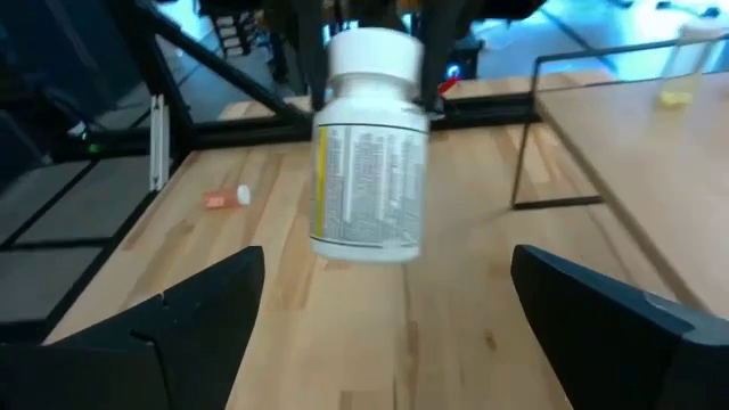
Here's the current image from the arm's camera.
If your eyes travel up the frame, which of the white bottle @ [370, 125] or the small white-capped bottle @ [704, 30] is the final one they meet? the small white-capped bottle
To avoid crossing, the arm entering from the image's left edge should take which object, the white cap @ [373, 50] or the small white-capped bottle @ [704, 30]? the white cap
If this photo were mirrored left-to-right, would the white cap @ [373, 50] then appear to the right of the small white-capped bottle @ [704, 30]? yes
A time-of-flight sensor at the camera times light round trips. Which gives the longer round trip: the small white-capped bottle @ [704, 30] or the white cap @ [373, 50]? the small white-capped bottle
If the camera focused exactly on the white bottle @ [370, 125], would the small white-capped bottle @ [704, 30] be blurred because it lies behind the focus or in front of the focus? behind the focus
